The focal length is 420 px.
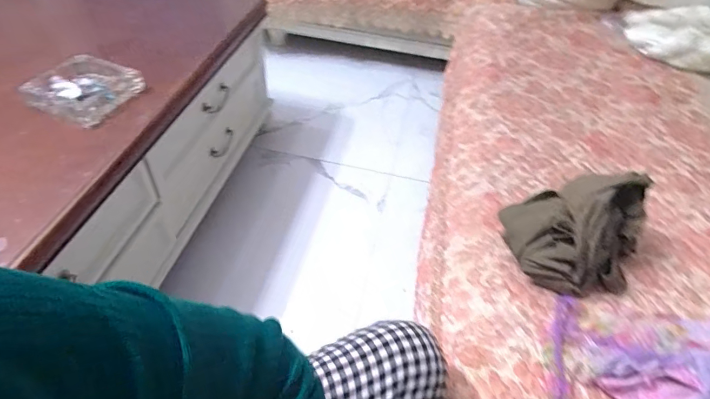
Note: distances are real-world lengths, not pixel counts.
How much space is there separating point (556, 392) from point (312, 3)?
157.5 centimetres

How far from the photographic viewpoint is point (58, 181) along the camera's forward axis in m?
0.661

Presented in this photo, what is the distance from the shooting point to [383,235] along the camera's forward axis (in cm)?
122.2

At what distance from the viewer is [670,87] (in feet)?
3.538

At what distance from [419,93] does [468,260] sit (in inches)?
45.35

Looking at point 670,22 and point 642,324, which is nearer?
point 642,324

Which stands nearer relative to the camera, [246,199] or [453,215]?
[453,215]

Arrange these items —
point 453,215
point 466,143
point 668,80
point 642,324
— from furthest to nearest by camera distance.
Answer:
point 668,80 → point 466,143 → point 453,215 → point 642,324

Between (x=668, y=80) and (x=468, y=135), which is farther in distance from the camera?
(x=668, y=80)

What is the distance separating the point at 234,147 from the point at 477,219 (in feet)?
2.548

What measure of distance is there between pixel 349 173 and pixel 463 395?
89.8 centimetres

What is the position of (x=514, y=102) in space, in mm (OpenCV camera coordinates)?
(365, -222, 978)

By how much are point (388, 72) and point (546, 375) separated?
145.5 cm

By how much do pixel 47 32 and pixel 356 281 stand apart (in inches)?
40.86

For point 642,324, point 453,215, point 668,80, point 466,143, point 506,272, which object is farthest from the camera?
point 668,80

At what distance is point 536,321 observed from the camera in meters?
0.596

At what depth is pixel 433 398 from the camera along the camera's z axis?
45.0cm

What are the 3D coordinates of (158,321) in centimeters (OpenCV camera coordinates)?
(-10.6, 6.6, 22.7)

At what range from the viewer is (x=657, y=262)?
0.688m

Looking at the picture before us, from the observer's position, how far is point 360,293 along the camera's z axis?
3.652ft

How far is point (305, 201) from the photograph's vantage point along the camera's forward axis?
1312 millimetres

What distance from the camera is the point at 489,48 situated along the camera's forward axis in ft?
3.826

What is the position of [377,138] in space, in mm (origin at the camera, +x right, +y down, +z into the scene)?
(82, -224, 1548)
